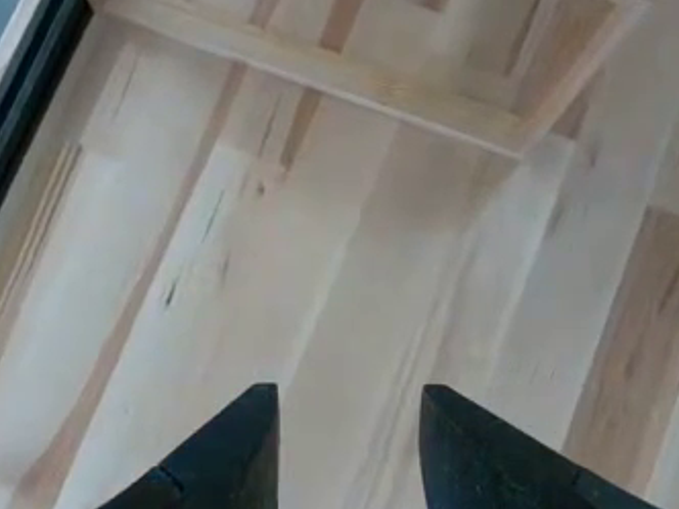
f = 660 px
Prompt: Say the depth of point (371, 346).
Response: 13.3 in

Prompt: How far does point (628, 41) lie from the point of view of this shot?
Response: 14.7 in

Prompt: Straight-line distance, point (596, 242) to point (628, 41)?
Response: 4.5 in

